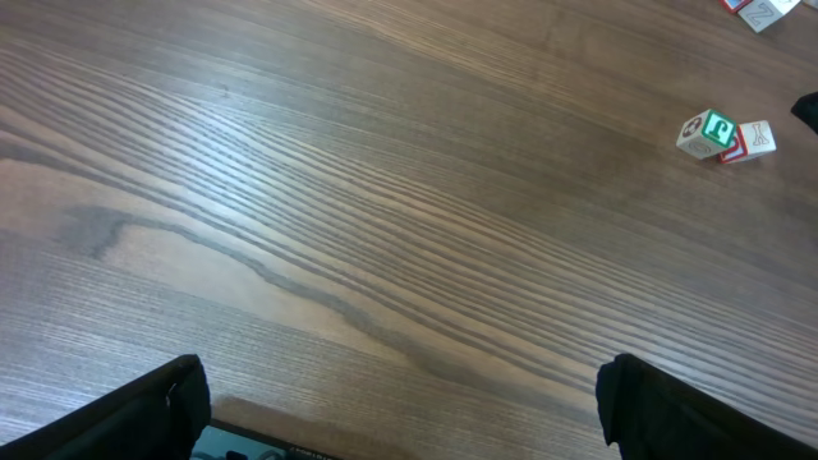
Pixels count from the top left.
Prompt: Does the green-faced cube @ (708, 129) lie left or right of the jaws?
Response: right

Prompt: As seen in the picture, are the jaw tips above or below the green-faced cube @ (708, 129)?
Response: below

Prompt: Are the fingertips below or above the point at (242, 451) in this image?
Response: above

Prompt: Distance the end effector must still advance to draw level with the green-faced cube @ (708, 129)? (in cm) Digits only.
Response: 30.5

